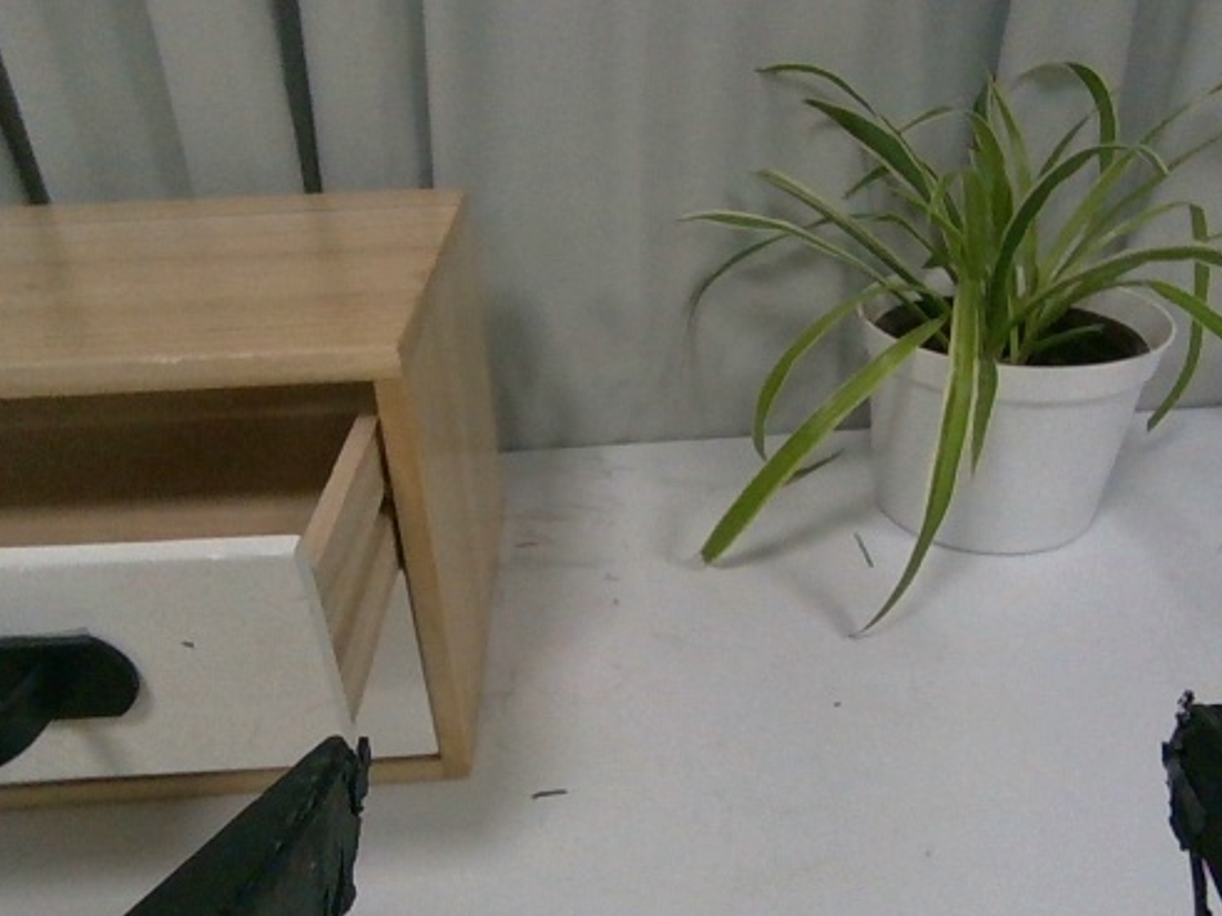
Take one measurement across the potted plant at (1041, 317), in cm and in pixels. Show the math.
Real span: about 29.2 cm
Edges: (1038, 69), (1045, 547)
Apparent span = sqrt((1045 - 1038)^2 + (547 - 69)^2) = 478 px
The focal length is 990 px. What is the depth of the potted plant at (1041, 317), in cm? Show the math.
Distance = focal length * real span / apparent span = 990 * 29.2 / 478 = 60.5 cm
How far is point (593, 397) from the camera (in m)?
0.71
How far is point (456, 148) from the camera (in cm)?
60.0
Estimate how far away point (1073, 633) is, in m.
0.54
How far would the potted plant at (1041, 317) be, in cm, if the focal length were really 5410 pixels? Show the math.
Distance = focal length * real span / apparent span = 5410 * 29.2 / 478 = 330.5 cm
